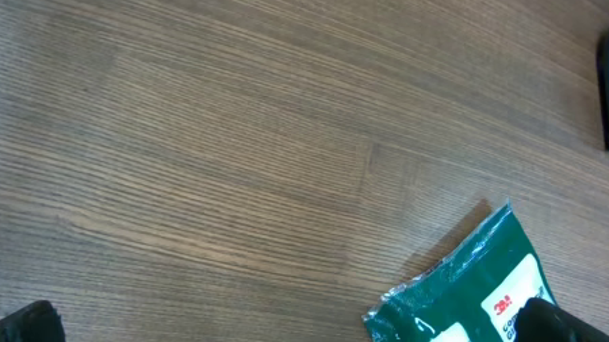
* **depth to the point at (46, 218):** 21.7 centimeters
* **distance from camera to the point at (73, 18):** 22.9 centimeters
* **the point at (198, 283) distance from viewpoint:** 24.3 centimeters
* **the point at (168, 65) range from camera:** 24.6 centimeters
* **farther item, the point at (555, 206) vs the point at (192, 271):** The point at (555, 206)
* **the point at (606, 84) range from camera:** 37.2 centimeters
